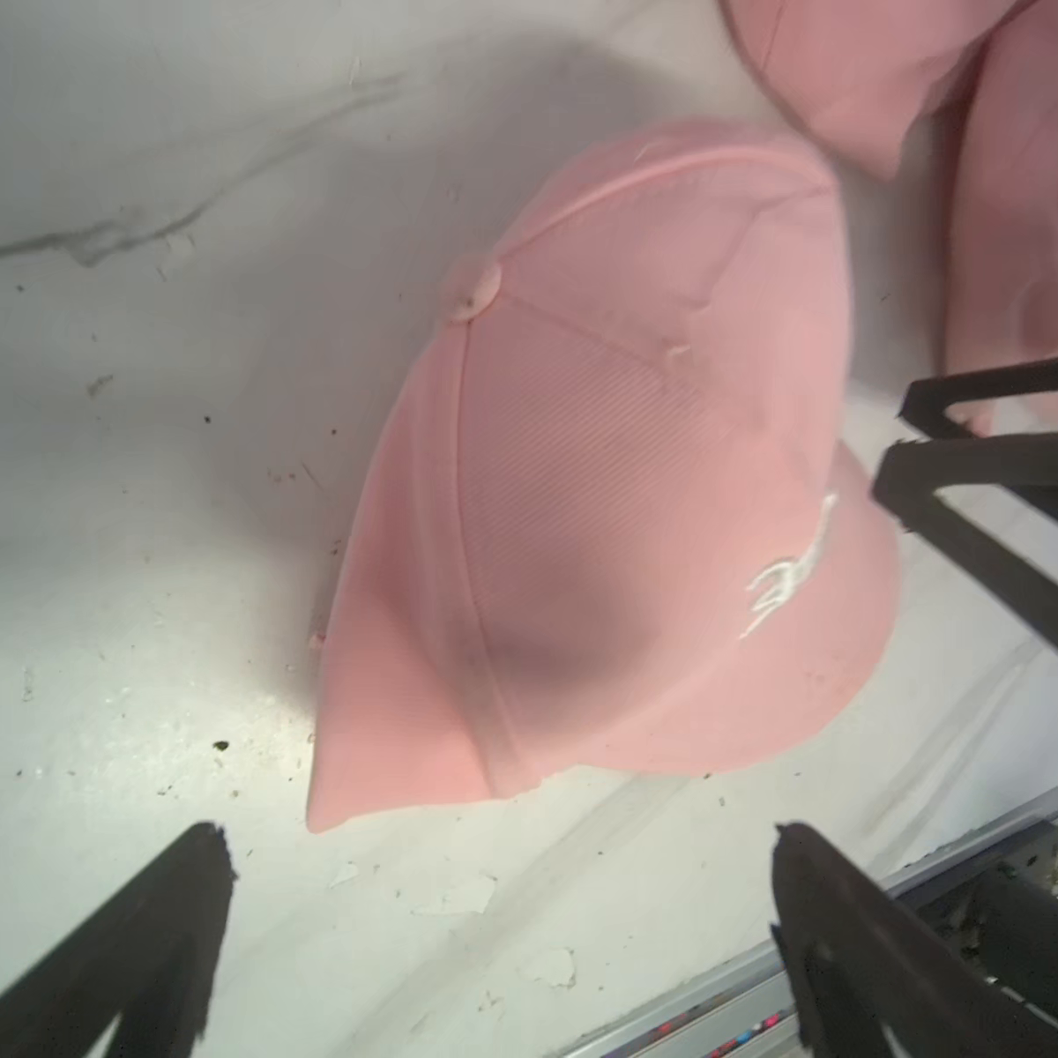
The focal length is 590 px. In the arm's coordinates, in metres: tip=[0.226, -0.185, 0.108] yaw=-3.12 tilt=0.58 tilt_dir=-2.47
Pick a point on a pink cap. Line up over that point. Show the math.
Pink cap: pixel (618, 582)
Where the gripper would land: (426, 747)
Gap right in the image ≈ 0.032 m
Gap up in the image ≈ 0.036 m
Image right, in the arm's axes = (cos(yaw), sin(yaw)) = (cos(-3.12), sin(-3.12)) = (-1.000, -0.022)
Image up, in the arm's axes = (-sin(yaw), cos(yaw)) = (0.022, -1.000)
Move = gap right · image right + gap up · image up = 0.032 · (-1.000, -0.022) + 0.036 · (0.022, -1.000) = (-0.031, -0.037) m
Goal = tip + move = (0.226, -0.185) + (-0.031, -0.037) = (0.195, -0.222) m
Distance to move = √((-0.031)² + (-0.037)²) = 0.048 m
Lined up already (within 0.02 m)? 0.048 ≥ 0.02, so no
